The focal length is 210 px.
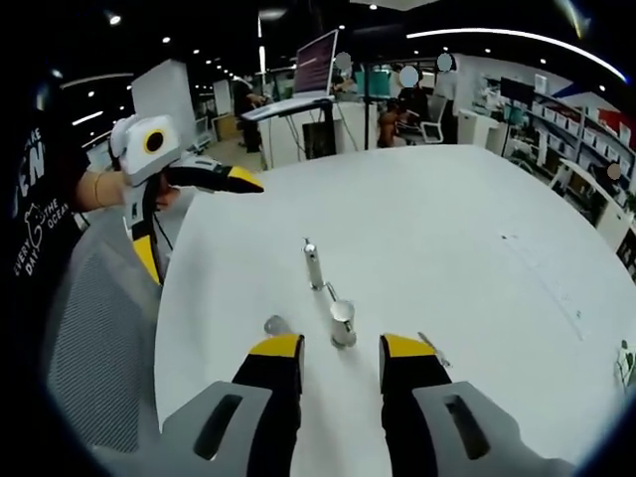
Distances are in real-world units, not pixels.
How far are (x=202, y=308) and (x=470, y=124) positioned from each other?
372.8 centimetres

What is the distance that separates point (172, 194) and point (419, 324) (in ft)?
1.118

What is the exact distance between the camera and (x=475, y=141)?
8.177ft

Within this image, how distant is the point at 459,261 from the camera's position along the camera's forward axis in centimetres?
26.5

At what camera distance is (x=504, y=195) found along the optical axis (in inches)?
16.08

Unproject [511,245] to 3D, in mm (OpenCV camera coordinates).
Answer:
(324, 6, 277)

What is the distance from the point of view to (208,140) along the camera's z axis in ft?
10.880

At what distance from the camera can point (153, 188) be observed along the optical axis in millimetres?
183

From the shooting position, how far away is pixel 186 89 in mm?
2474

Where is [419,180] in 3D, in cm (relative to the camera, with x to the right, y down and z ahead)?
(21.1, -14.8, 45.6)

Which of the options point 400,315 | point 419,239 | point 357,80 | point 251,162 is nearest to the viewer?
point 400,315

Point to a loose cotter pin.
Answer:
(432, 348)

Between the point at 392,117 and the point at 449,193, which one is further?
the point at 392,117

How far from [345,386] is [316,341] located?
0.057 metres

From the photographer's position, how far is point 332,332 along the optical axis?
0.672 ft

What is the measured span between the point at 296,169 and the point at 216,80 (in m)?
5.113

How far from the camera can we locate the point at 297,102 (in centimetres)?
52.9

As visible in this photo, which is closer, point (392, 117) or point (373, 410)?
point (373, 410)
